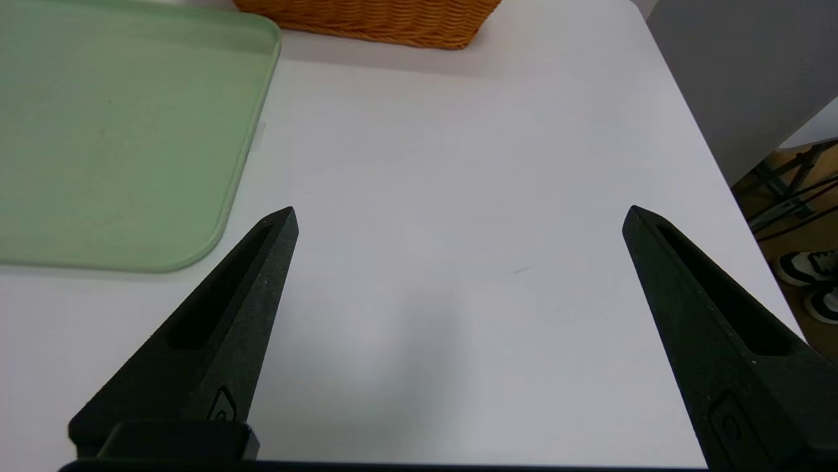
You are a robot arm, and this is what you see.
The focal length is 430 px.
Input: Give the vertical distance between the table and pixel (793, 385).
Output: 18.5 centimeters
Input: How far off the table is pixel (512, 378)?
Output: 0.0 centimeters
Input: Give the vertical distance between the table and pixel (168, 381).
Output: 17.4 centimeters
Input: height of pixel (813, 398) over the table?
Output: 18.6 centimeters
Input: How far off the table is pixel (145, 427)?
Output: 18.0 centimeters
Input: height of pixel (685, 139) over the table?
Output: 0.0 centimeters
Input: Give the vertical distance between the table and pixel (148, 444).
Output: 18.1 centimeters
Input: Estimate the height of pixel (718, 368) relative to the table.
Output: 17.5 centimeters
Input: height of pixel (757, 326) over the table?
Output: 17.8 centimeters
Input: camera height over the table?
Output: 24.6 centimeters
